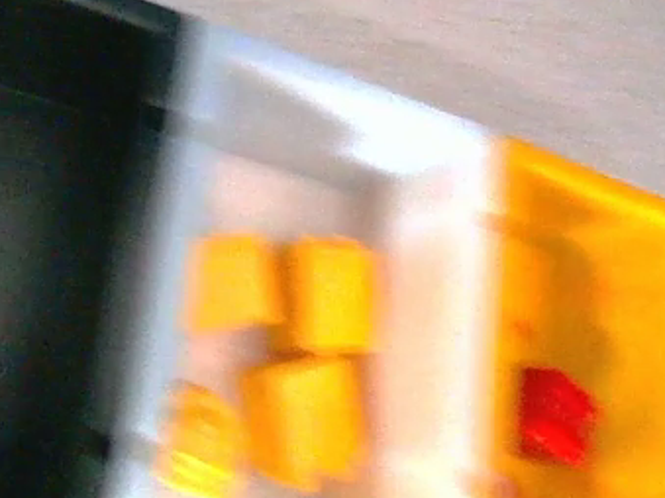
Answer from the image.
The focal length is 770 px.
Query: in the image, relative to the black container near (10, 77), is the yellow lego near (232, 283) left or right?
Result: right
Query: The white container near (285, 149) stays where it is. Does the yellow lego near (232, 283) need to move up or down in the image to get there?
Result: up
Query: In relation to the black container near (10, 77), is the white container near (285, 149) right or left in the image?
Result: right
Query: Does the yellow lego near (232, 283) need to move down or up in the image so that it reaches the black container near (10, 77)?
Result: up
